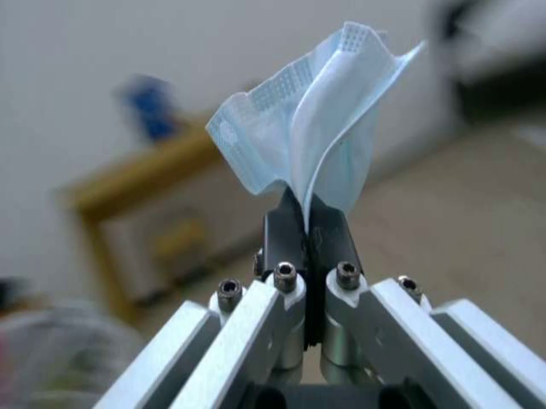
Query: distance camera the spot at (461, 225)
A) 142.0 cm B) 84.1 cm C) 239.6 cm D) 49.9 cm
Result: A
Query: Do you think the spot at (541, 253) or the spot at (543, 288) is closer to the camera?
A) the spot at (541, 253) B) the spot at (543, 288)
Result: B
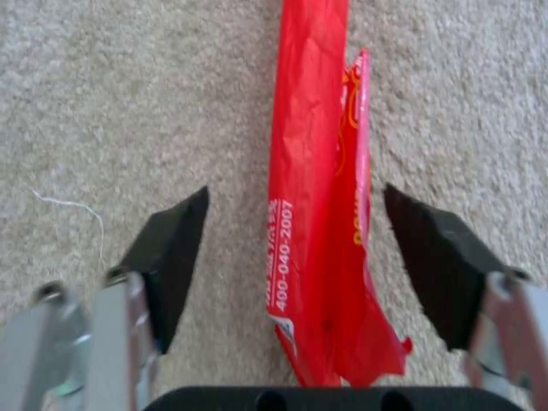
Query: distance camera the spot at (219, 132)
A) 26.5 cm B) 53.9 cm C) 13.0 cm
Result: C
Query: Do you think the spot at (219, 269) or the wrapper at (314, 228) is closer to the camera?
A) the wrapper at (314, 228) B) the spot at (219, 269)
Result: A
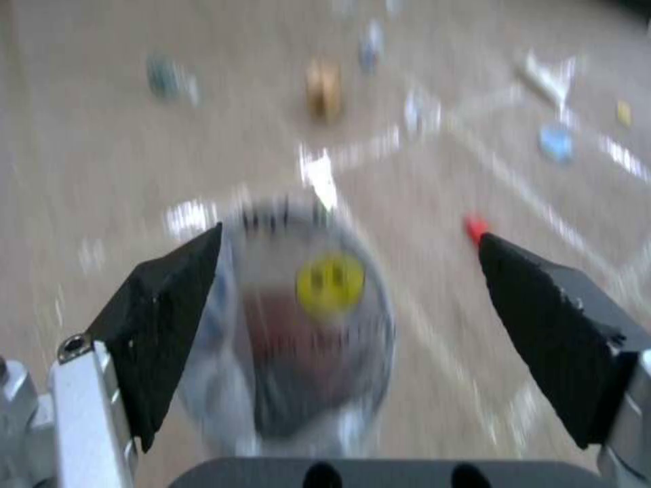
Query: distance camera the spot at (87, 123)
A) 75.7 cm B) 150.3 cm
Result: A
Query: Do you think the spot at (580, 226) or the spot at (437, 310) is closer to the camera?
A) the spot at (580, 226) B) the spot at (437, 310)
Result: B
